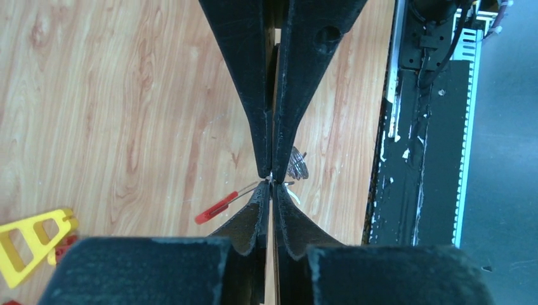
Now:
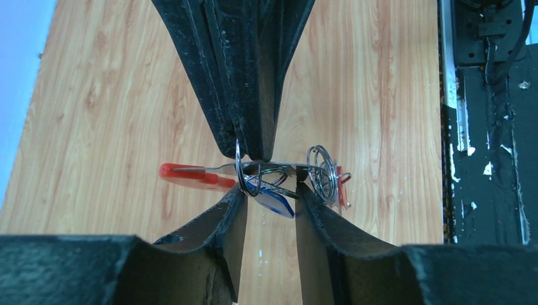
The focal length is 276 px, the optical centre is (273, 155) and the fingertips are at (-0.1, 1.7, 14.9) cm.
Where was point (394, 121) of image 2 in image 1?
[345, 106]
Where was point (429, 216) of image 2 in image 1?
[359, 186]
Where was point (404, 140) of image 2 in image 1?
[350, 123]
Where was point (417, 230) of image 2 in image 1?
[349, 196]
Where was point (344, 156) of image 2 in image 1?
[302, 131]
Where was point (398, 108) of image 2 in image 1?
[350, 96]
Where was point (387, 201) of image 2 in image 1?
[330, 171]
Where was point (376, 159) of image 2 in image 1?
[326, 137]
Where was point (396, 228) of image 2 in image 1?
[334, 193]
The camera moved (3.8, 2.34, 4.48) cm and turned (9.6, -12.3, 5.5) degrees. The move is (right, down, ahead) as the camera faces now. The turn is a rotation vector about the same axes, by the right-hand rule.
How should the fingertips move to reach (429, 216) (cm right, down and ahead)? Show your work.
In image 1: (359, 186)
Lens distortion: small, but the parallax is too slight for a reliable depth
Depth by eye ≈ 31.2 cm
Right of the camera ≈ 17.9 cm
Down from the camera ≈ 7.1 cm
From the fingertips = (right, down, depth) − fingertips = (17.9, 7.1, 31.2) − (-0.1, 1.7, 14.9) = (18.0, 5.4, 16.3) cm
Between the fingers? no
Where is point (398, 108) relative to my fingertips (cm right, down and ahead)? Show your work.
In image 1: (350, 96)
Lens distortion: small
With the camera's turn undone = (350, 96) rotated by (-9.6, 12.3, -5.5) degrees = (412, 130)
Shift in y = 130 − 108 = 22 px
Pixels from centre = 130 − 155 = -25 px
Depth = (focal length × move down − pixels from centre × move ahead) / shift = (276 × 2.34 − (-25) × 4.48) / 22 = (645.84 − (-112)) / 22 = 757.84 / 22 = 34.4 cm
Right of the camera ≈ 15.8 cm
Down from the camera ≈ -5.8 cm
From the fingertips = (right, down, depth) − fingertips = (15.8, -5.8, 34.4) − (-0.1, 1.7, 14.9) = (15.9, -7.5, 19.5) cm
Between the fingers? no
